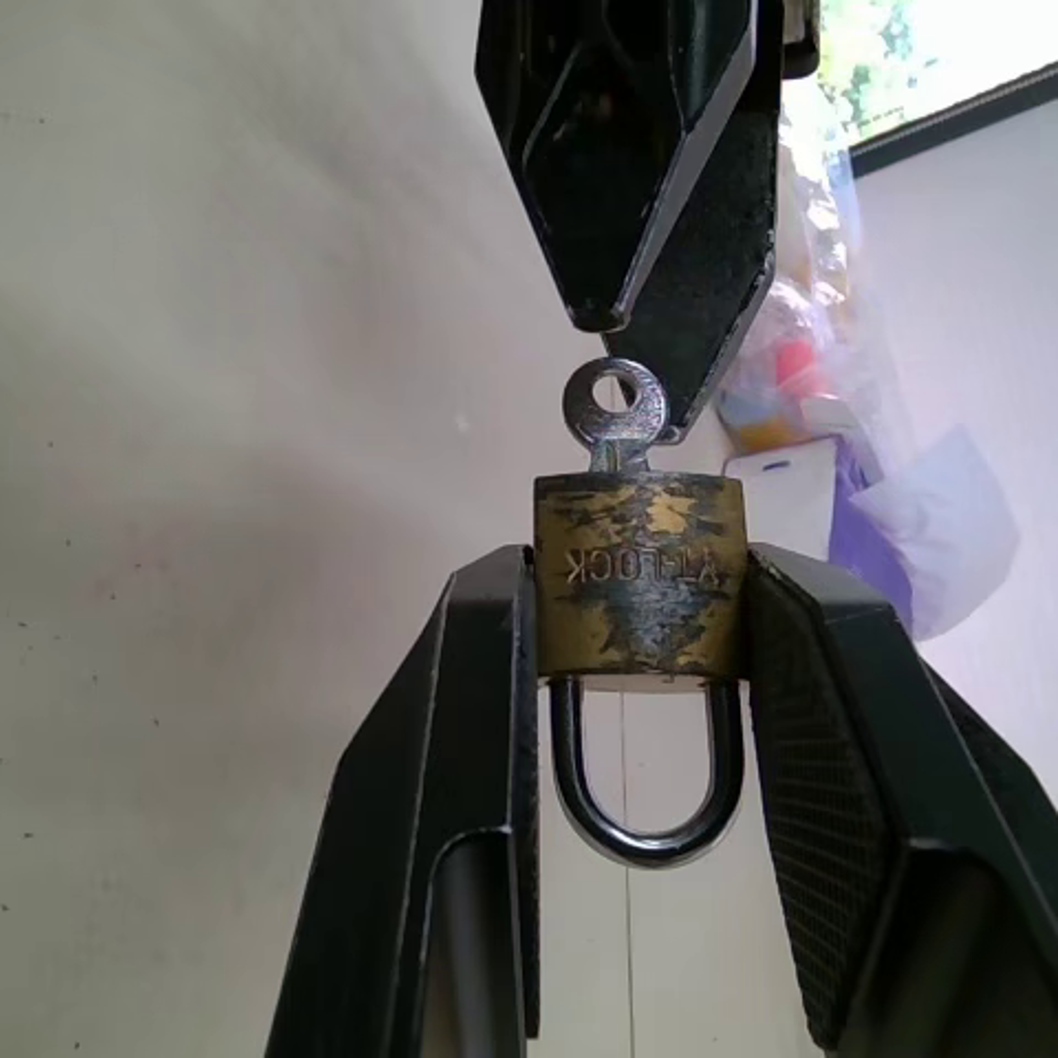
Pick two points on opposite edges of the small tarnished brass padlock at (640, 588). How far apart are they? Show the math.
True span ~ 5.7 cm
Edges: (640, 366), (640, 865)
Span in the image = 865 - 366 = 499 px
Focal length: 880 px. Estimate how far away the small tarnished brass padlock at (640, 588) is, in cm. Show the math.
Distance from the camera = focal length * true span / span in the image = 880 * 5.7 / 499 = 10.1 cm
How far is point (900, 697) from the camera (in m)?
0.065
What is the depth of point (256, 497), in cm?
18.0
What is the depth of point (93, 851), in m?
0.130
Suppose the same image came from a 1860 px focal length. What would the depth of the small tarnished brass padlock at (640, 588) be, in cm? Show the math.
Distance from the camera = focal length * true span / span in the image = 1860 * 5.7 / 499 = 21.2 cm
